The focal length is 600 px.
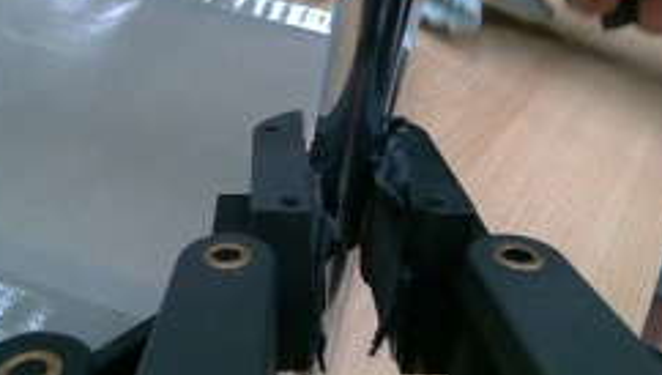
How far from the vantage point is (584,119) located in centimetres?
32.7

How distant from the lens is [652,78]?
38.4 centimetres

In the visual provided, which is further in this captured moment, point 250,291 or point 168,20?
point 168,20

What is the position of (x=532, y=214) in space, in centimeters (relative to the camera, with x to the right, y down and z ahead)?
(8.2, 1.1, 25.5)

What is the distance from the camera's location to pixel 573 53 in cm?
39.2

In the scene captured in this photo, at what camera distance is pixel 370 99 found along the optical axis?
0.088 metres

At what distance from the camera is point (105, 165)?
9.06 inches

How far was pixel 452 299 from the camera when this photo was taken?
0.273 ft

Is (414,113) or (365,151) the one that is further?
(414,113)

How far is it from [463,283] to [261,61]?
0.841ft

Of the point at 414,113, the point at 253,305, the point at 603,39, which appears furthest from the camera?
the point at 603,39

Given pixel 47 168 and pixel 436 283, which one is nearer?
pixel 436 283

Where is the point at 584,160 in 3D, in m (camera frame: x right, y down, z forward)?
(0.120, -0.014, 0.295)

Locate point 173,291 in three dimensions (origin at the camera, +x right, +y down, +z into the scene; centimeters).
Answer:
(-1.8, 1.2, 6.8)

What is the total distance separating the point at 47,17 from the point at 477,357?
0.313m

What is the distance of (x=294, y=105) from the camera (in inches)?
11.35

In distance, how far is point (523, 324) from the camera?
0.065m

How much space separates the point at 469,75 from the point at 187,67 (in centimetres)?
15.9

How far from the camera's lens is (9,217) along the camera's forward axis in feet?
0.659

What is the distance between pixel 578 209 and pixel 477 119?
0.070m

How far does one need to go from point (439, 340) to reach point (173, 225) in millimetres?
146

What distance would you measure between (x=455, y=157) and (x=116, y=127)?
0.153m

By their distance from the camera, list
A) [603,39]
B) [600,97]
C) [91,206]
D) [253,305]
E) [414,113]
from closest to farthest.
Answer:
[253,305] → [91,206] → [414,113] → [600,97] → [603,39]
